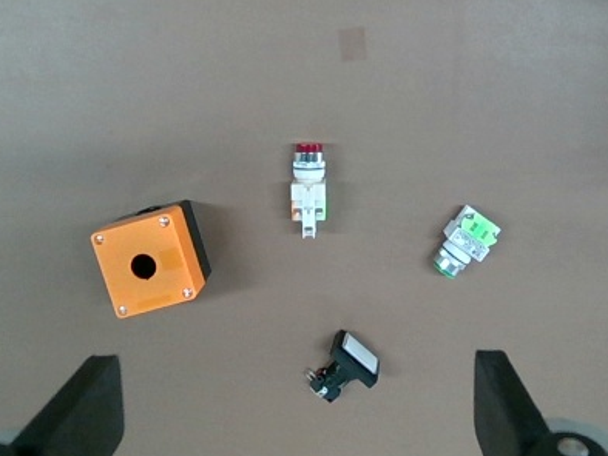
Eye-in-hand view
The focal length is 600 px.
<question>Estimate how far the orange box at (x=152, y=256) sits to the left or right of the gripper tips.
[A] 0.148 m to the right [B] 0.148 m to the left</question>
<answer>B</answer>
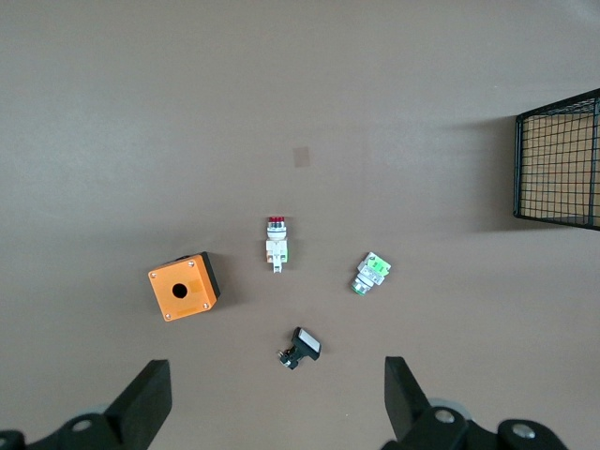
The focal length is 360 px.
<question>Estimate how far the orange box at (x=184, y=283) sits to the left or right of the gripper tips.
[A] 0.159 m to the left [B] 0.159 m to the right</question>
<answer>A</answer>
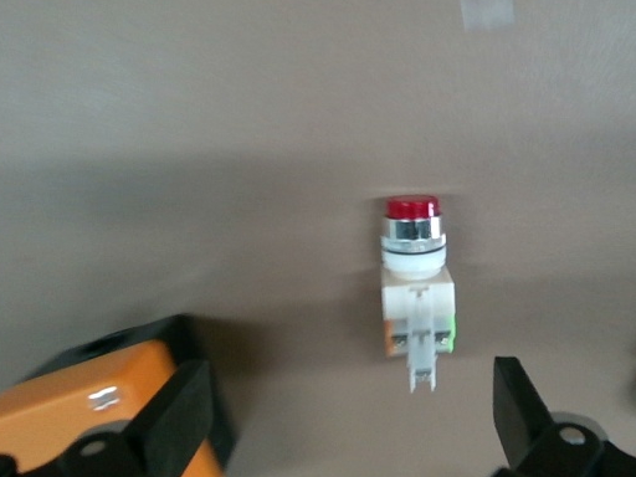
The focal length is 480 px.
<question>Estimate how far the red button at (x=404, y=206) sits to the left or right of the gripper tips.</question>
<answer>0.018 m to the right.</answer>
